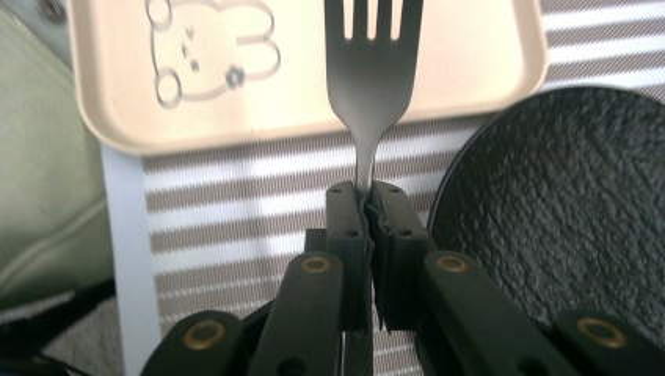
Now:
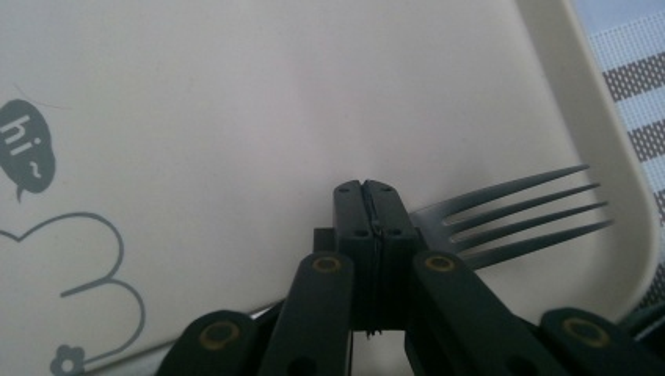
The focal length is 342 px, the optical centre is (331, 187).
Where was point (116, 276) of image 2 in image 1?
[271, 37]
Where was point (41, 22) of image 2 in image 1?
out of view
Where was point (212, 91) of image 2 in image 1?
out of view
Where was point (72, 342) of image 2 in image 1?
[239, 67]
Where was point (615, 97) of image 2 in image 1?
[543, 10]
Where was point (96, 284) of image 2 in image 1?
[256, 40]
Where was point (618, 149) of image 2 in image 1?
[537, 27]
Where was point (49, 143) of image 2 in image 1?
out of view
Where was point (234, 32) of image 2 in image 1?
out of view
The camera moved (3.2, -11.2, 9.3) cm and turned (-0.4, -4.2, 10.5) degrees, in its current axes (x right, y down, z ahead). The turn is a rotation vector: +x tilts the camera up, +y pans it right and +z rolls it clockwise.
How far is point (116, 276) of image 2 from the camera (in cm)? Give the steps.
Same point in image 1: (271, 37)
Lens distortion: small
Without the rotation = (271, 37) rotated by (0.4, 4.2, -10.5) degrees = (270, 47)
Disparity in y = 47 - 276 = -229 px
Pixels from centre = 47 - 187 = -140 px
Depth = (focal length · move down - pixels from centre · move ahead) / disparity = (342 · (-11.2) - (-140) · 9.3) / (-229) = (-3830.4 - (-1302)) / (-229) = -2528.4 / (-229) = 11.0 cm
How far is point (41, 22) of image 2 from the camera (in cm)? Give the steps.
Same point in image 1: out of view, so can't triangulate
Depth ≈ 11.8 cm
